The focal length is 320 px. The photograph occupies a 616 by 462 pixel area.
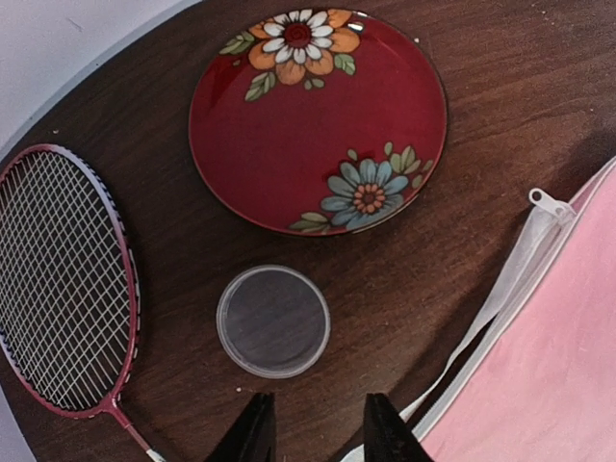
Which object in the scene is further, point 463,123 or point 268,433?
point 463,123

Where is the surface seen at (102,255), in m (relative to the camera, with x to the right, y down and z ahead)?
(-0.150, 0.010, 0.194)

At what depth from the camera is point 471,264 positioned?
0.595 ft

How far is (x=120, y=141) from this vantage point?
0.208m

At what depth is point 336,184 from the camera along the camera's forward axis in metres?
0.183

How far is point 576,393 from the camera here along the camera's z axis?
162mm

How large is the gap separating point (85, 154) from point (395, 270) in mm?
250

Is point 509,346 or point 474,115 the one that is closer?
point 509,346

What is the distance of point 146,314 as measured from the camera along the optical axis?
19.4 cm

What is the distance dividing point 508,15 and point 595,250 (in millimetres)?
199

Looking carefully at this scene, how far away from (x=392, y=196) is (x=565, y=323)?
0.144 metres

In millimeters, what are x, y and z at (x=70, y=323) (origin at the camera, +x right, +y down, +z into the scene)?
(-188, 63, 194)

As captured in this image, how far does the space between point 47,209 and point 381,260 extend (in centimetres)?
26.3

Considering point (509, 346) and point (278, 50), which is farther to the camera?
point (278, 50)

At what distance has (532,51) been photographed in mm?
189

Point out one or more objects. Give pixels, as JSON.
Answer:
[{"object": "clear round lid", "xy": [274, 320]}]

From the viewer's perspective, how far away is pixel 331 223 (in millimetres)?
173

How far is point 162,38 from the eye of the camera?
8.45 inches
